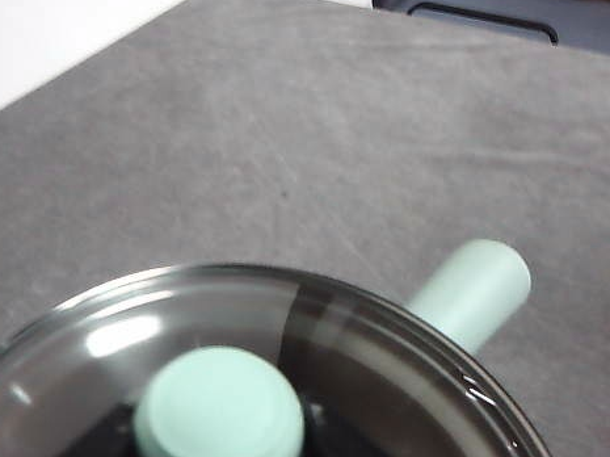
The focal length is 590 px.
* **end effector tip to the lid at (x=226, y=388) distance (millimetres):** 20
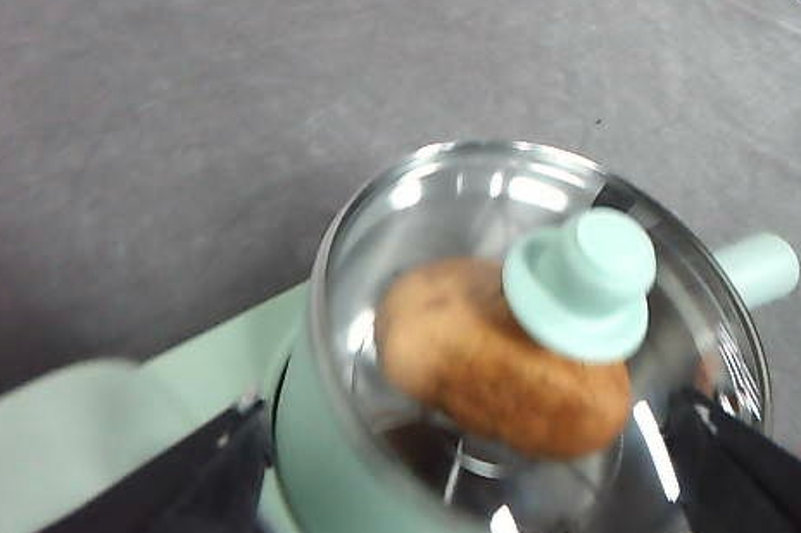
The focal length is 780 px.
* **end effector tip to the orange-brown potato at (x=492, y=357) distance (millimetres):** 126
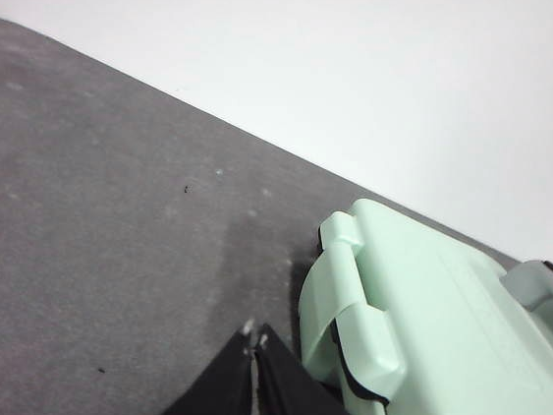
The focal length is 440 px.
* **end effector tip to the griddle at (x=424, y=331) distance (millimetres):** 170
